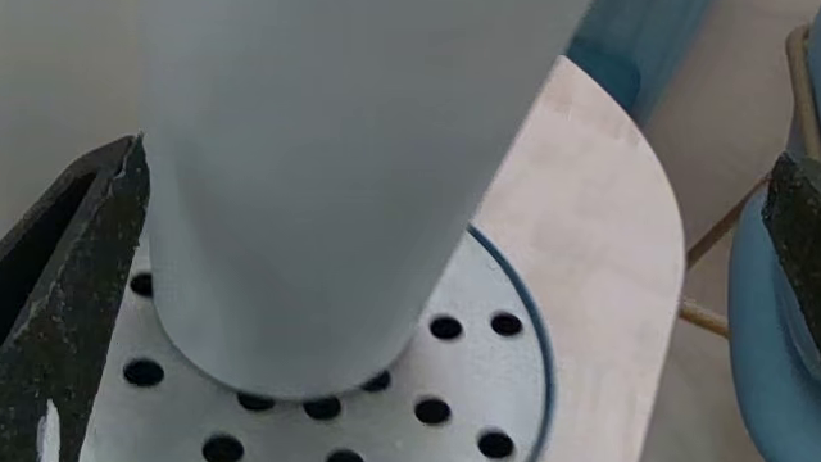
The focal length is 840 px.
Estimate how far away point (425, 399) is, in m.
0.18
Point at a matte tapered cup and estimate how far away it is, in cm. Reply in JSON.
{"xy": [289, 30], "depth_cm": 10.8}
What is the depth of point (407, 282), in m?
0.16
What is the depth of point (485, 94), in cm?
12.1
